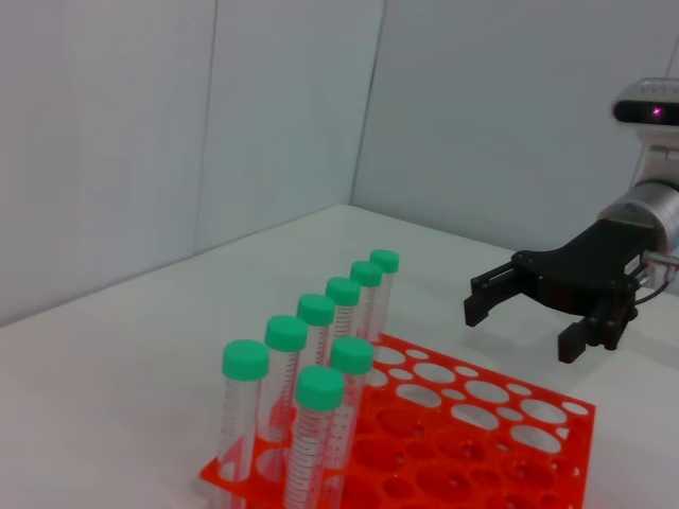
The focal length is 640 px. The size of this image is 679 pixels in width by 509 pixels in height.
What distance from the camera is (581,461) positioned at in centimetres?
36.8

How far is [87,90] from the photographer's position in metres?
0.495

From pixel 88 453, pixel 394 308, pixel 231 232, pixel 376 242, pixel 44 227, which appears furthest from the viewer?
pixel 376 242

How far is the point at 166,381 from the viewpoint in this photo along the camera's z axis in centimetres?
47.1

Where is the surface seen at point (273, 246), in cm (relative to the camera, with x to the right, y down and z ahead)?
(-7.0, -1.3, 76.7)

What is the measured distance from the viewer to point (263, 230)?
81.1cm

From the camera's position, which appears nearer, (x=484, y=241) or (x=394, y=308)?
(x=394, y=308)

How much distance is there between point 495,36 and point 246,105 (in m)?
0.367

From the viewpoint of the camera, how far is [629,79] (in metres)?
0.796

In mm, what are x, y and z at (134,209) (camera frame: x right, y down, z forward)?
(-179, -43, 587)

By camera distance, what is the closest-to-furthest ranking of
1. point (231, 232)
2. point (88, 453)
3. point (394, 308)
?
point (88, 453) < point (394, 308) < point (231, 232)

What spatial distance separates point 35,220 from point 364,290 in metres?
0.263

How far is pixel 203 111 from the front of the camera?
623mm

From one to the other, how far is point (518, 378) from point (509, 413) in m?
0.161

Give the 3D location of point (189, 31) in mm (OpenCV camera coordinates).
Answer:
(-125, -198, 569)

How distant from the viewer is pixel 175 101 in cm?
58.4

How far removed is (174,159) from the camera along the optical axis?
612 millimetres

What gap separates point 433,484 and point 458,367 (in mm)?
131

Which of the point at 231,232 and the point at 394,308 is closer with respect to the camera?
the point at 394,308

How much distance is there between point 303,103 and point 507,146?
0.950 feet

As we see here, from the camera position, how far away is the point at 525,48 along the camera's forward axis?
2.742 ft

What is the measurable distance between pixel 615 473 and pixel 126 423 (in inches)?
13.21

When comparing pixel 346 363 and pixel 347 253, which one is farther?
pixel 347 253
